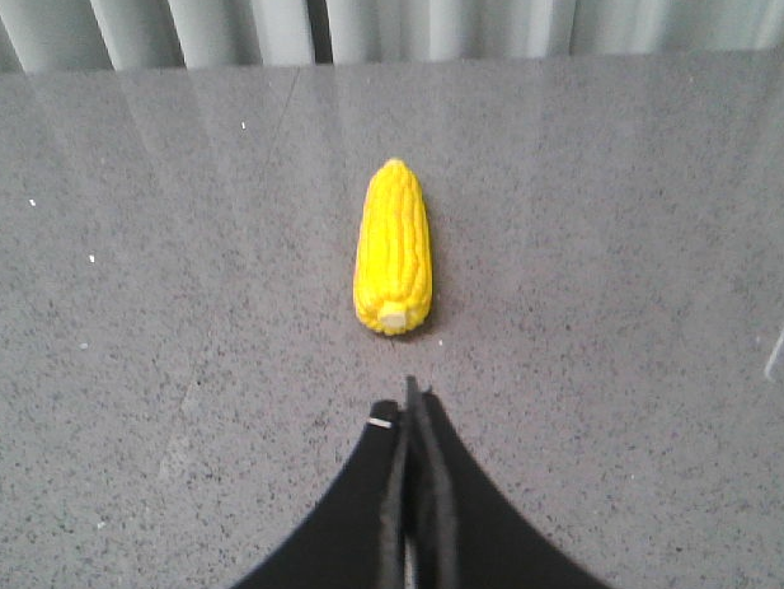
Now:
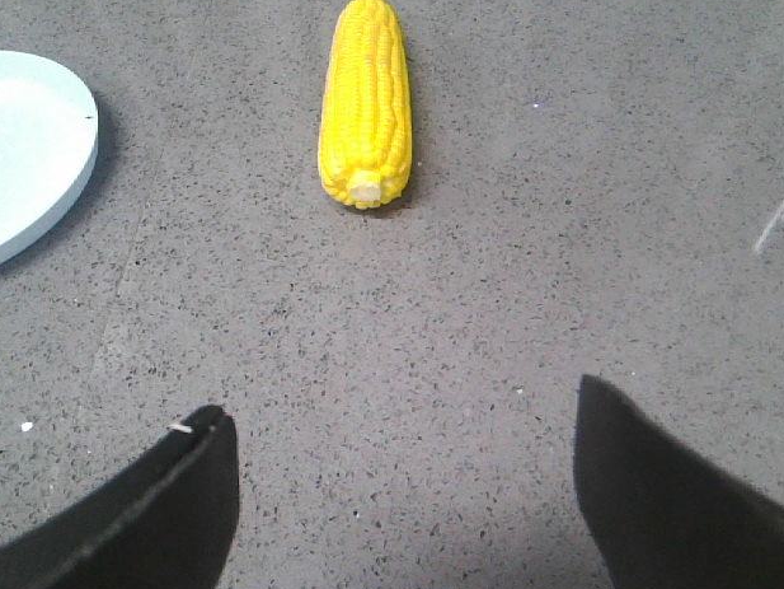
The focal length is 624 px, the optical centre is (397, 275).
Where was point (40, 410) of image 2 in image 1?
[112, 510]
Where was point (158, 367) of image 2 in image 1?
[214, 472]
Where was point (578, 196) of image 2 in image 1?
[577, 322]
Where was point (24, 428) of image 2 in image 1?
[99, 526]
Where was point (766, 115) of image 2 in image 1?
[738, 253]
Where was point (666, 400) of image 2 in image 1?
[663, 500]
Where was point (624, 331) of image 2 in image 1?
[623, 439]
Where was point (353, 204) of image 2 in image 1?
[383, 330]
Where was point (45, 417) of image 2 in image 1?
[116, 517]
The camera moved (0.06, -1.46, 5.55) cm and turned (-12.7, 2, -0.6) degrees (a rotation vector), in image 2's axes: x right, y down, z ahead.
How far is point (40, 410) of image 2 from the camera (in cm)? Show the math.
Same point in image 1: (112, 510)
Lens distortion: small
With the camera's turn undone = (112, 510) rotated by (12.7, -2, 0.6) degrees = (100, 362)
Shift in x = 100 - 40 = 60 px
Pixels from centre = 100 - 397 = -297 px
Depth = (focal length * move right - pixels from centre * move ahead) / shift = (624 * 0.06 - (-297) * 5.55) / 60 = (37.44 - (-1648.35)) / 60 = 1685.79 / 60 = 28.1 cm
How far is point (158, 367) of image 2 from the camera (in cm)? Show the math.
Same point in image 1: (214, 472)
Lens distortion: small
With the camera's turn undone = (214, 472) rotated by (12.7, -2, 0.6) degrees = (197, 327)
Shift in y = 327 - 367 = -40 px
Pixels from centre = 327 - 275 = 52 px
Depth = (focal length * move down - pixels from centre * move ahead) / shift = (624 * (-1.46) - 52 * 5.55) / (-40) = (-911.04 - 288.6) / (-40) = -1199.64 / (-40) = 30.0 cm
